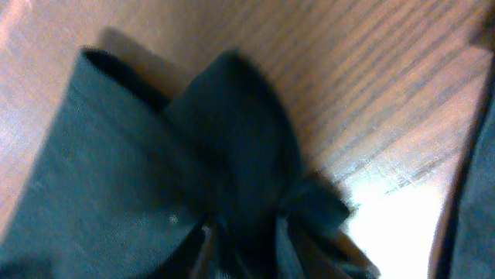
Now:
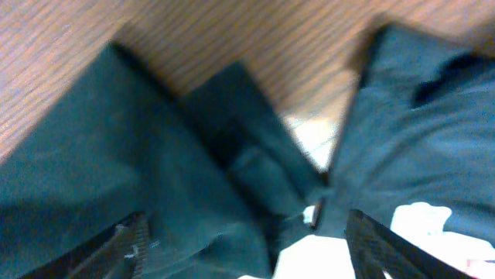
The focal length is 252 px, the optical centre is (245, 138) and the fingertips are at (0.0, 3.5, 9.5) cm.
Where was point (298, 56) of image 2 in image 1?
[392, 37]
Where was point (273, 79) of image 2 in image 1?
[355, 76]
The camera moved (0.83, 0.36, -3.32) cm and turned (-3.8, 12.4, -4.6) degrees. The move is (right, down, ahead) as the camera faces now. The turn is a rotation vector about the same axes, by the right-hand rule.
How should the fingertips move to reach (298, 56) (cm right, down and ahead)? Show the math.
Same point in image 1: (392, 37)
Lens distortion: small
Corrected for the turn = (392, 37) rotated by (3.8, -12.4, 4.6) degrees = (336, 37)
Parallax in x = 336 - 298 = 38 px
Pixels from centre = 336 - 245 = 91 px
Depth = (focal length * move right - pixels from centre * move ahead) / parallax = (252 * 0.83 - 91 * (-3.32)) / 38 = (209.16 - (-302.12)) / 38 = 511.28 / 38 = 13.5 cm
Right of the camera = (x - centre x) * depth / focal length = (298 - 245) * 13.5 / 252 = 2.8 cm
Down from the camera = (y - centre y) * depth / focal length = (56 - 138) * 13.5 / 252 = -4.4 cm
From the fingertips = (right, down, depth) - fingertips = (2.8, -4.4, 13.5) - (0.0, 3.5, 9.5) = (2.8, -7.9, 4.0) cm
Would closing now pinch that exact spot? no
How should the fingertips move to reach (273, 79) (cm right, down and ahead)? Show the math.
Same point in image 1: (355, 76)
Lens distortion: small
Corrected for the turn = (355, 76) rotated by (3.8, -12.4, 4.6) degrees = (301, 69)
Parallax in x = 301 - 273 = 28 px
Pixels from centre = 301 - 245 = 56 px
Depth = (focal length * move right - pixels from centre * move ahead) / parallax = (252 * 0.83 - 56 * (-3.32)) / 28 = (209.16 - (-185.92)) / 28 = 395.08 / 28 = 14.1 cm
Right of the camera = (x - centre x) * depth / focal length = (273 - 245) * 14.1 / 252 = 1.6 cm
Down from the camera = (y - centre y) * depth / focal length = (79 - 138) * 14.1 / 252 = -3.3 cm
From the fingertips = (right, down, depth) - fingertips = (1.6, -3.3, 14.1) - (0.0, 3.5, 9.5) = (1.6, -6.8, 4.6) cm
Would closing now pinch that exact spot? no
